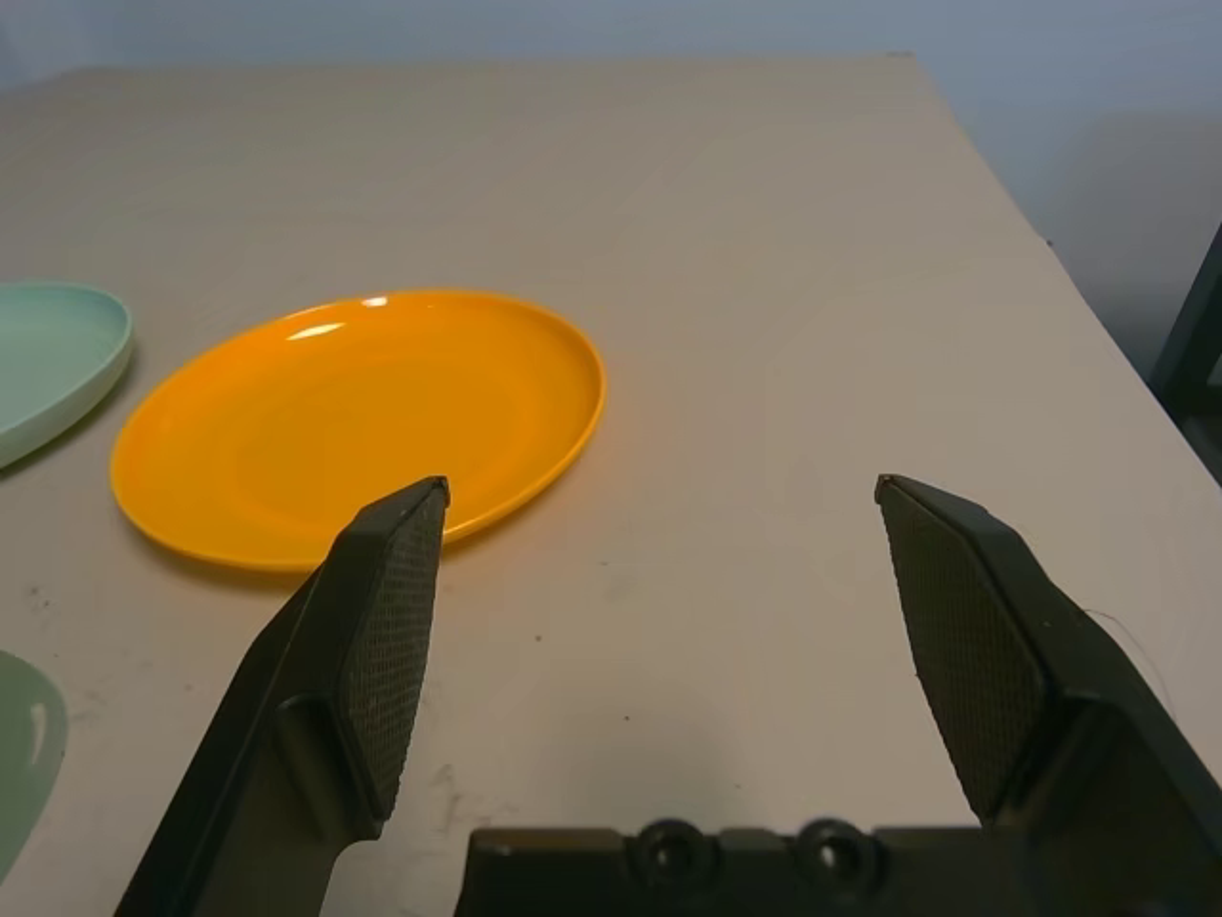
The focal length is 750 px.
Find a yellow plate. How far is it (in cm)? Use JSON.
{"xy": [350, 400], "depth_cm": 32.9}
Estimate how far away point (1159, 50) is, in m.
0.726
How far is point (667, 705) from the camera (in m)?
0.213
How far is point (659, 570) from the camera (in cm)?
25.2
